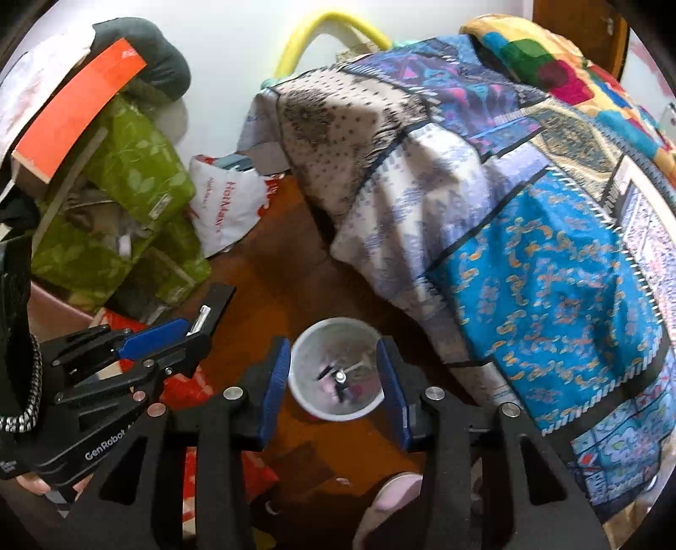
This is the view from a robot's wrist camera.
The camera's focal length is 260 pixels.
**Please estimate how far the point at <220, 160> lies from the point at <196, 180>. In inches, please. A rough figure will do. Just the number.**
8

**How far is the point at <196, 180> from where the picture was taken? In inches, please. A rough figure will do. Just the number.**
25

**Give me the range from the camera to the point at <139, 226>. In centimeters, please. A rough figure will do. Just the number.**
44

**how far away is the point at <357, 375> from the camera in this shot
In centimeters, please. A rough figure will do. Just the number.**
54

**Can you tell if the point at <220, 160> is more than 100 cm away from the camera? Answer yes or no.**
no

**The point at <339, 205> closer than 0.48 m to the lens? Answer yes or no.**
yes

